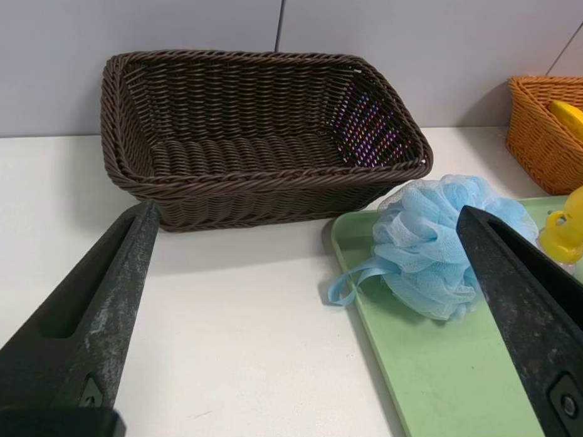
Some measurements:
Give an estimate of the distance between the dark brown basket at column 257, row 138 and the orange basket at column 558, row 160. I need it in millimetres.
Roughly 372 mm.
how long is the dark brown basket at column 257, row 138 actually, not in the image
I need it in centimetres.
I'd guess 29.2 cm.
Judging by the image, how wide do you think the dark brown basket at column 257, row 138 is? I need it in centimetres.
Best guess: 18.8 cm.
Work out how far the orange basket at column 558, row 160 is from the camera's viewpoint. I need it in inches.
It's about 19.4 in away.
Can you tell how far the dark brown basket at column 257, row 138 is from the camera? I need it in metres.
0.497 m.
